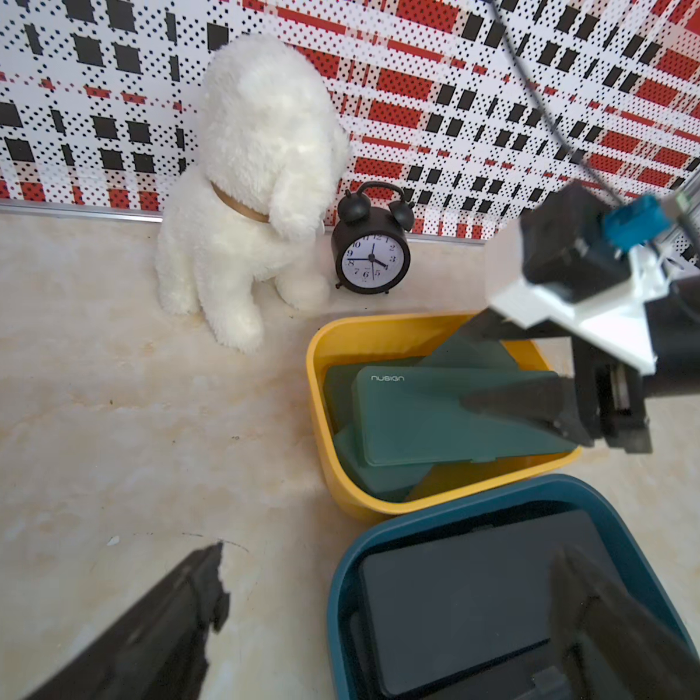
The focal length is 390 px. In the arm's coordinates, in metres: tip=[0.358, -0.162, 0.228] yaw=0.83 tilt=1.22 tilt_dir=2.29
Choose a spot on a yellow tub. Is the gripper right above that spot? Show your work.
Yellow tub: at (362, 339)
Spot straight below the gripper: (280, 664)
Error right in the image: about 0.032 m
Error up in the image: about 0.224 m
Image right, in the arm's axes = (cos(yaw), sin(yaw)) = (cos(0.83), sin(0.83)) = (0.675, 0.738)
Image up, in the arm's axes = (-sin(yaw), cos(yaw)) = (-0.738, 0.675)
Move = error right * image right + error up * image up = 0.032 * (0.675, 0.738) + 0.224 * (-0.738, 0.675) = (-0.144, 0.175) m
New position = tip + move = (0.358, -0.162) + (-0.144, 0.175) = (0.214, 0.013) m
Length of the move = sqrt((-0.144)^2 + 0.175^2) = 0.227 m
Lined up (within 0.02 m)? 0.227 >= 0.02, so no
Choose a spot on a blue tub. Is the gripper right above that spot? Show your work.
Blue tub: at (549, 494)
Spot straight below the gripper: (280, 664)
Error right in the image: about 0.191 m
Error up in the image: about 0.103 m
Image right, in the arm's axes = (cos(yaw), sin(yaw)) = (cos(0.83), sin(0.83)) = (0.675, 0.738)
Image up, in the arm's axes = (-sin(yaw), cos(yaw)) = (-0.738, 0.675)
Move = error right * image right + error up * image up = 0.191 * (0.675, 0.738) + 0.103 * (-0.738, 0.675) = (0.053, 0.210) m
New position = tip + move = (0.358, -0.162) + (0.053, 0.210) = (0.411, 0.048) m
Length of the move = sqrt(0.053^2 + 0.210^2) = 0.217 m
Lined up (within 0.02 m)? 0.217 >= 0.02, so no
